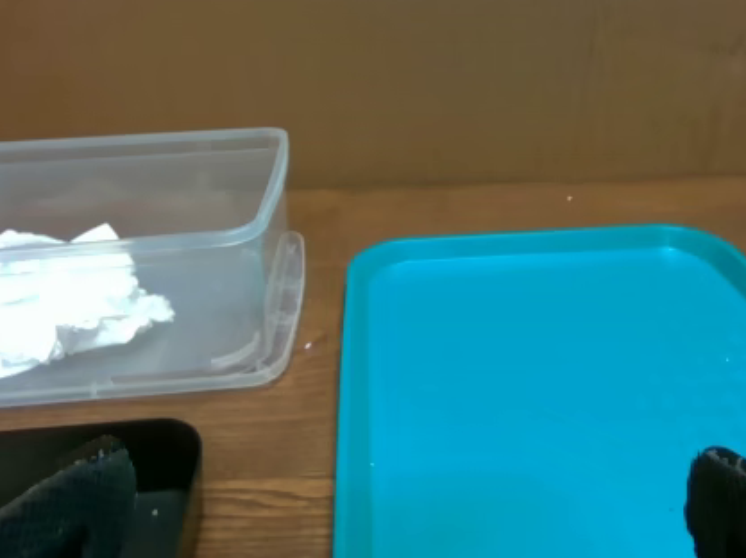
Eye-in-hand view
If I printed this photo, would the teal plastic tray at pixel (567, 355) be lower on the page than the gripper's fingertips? no
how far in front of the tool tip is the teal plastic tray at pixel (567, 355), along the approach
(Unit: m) around 0.236 m
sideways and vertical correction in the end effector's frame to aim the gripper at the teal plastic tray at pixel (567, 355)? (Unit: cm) right by 9.8 cm, then down by 14.2 cm
